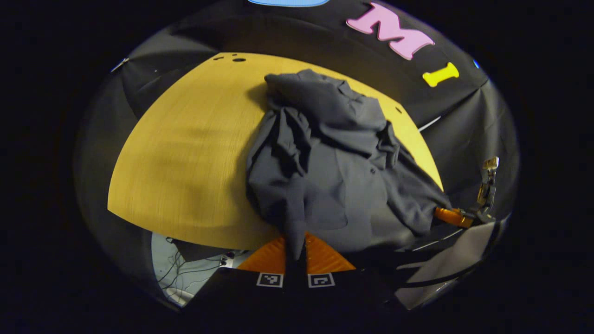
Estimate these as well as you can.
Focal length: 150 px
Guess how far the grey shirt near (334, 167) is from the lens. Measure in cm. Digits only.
24

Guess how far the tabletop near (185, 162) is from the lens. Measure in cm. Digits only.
20

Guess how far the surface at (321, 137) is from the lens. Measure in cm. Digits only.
26

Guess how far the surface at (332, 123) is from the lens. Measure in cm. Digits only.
25

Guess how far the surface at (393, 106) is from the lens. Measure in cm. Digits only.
60

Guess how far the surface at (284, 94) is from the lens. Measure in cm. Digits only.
24

